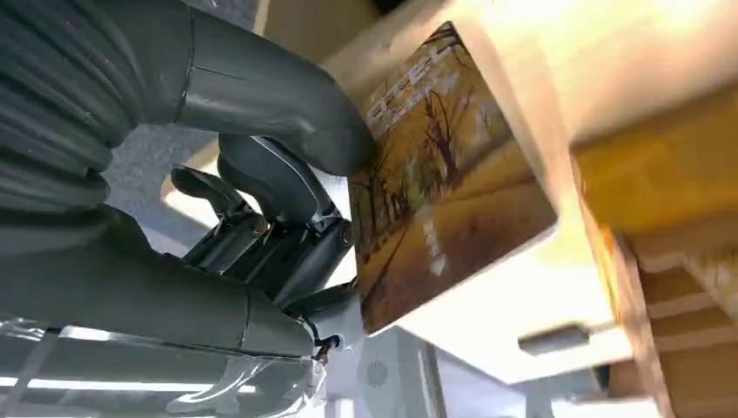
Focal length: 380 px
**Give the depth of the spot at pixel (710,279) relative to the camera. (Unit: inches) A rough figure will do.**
5 inches

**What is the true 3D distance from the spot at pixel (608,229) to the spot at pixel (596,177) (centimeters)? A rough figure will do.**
3 centimeters

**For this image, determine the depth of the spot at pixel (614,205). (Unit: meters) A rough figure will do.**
0.17 meters

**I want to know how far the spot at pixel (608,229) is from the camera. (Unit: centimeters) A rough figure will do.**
17 centimeters

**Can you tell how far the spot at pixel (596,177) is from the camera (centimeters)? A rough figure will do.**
18 centimeters

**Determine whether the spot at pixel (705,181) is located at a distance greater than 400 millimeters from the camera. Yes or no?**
no

